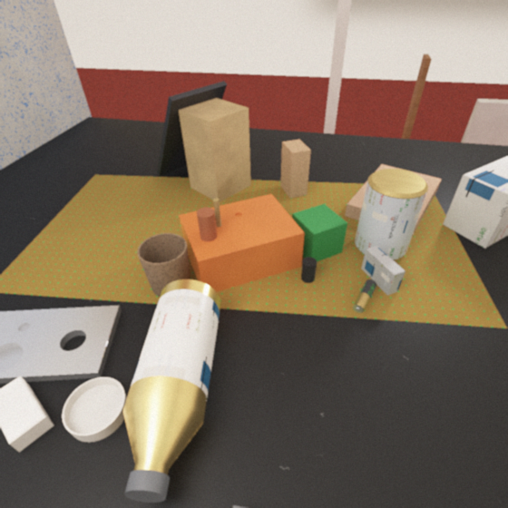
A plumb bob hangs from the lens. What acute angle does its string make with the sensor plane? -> around 41°
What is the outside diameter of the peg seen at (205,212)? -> around 2.2 cm
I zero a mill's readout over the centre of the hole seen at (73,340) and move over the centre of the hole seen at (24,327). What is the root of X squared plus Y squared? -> around 6.8 cm
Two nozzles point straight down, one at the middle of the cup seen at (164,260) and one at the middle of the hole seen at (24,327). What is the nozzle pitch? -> around 17.5 cm
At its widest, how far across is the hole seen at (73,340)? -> around 2.8 cm
